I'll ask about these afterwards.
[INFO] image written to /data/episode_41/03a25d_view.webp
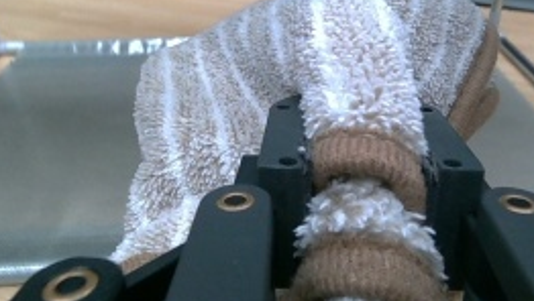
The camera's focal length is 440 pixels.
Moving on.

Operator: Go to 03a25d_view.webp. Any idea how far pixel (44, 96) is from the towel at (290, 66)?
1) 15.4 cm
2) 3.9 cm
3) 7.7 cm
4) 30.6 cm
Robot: 4
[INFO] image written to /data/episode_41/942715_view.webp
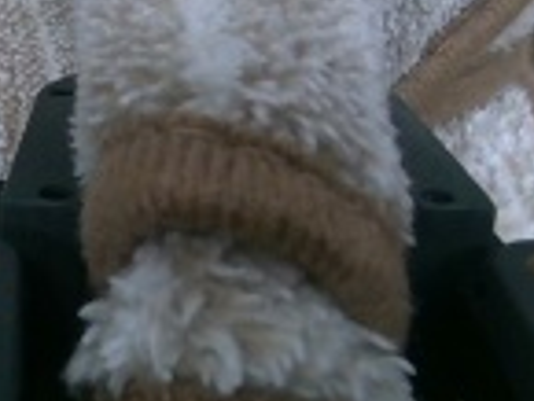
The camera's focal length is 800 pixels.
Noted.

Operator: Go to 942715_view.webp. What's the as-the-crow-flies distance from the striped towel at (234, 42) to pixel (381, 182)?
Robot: 1.9 cm.
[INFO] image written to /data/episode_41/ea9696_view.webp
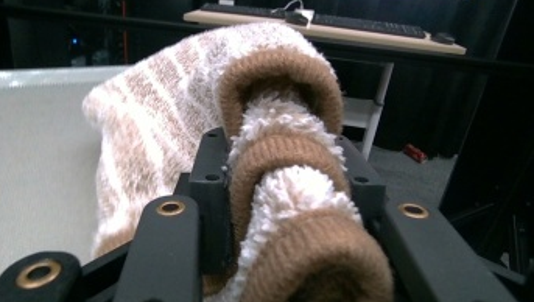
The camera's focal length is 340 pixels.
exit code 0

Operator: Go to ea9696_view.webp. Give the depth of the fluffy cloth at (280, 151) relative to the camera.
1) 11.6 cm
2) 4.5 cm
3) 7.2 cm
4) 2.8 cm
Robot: 3
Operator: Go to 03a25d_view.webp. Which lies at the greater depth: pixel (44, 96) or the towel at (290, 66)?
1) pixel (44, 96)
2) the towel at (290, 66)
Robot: 1
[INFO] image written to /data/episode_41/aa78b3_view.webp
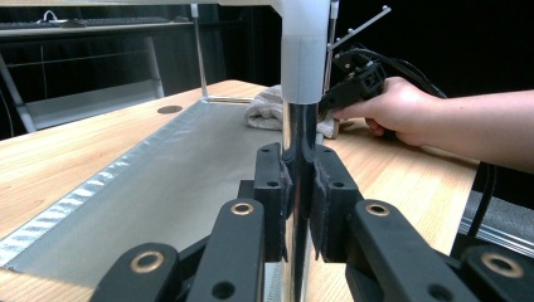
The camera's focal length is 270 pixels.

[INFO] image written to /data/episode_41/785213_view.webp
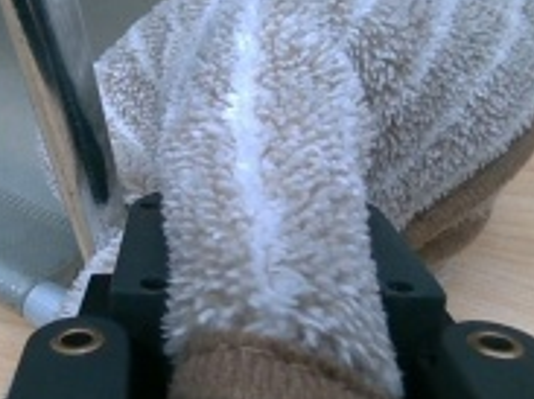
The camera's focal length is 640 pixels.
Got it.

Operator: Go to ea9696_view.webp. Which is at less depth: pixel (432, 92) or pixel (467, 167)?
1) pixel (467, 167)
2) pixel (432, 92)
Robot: 1
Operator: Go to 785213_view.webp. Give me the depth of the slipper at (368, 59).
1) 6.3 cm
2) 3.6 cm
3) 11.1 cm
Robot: 3
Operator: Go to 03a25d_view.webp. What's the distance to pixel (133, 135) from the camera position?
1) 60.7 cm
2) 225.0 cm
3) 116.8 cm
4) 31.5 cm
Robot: 4
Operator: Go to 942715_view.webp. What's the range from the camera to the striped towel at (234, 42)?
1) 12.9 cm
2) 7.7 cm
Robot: 2
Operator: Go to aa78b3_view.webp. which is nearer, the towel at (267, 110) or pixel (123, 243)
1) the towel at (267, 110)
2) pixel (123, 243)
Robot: 2
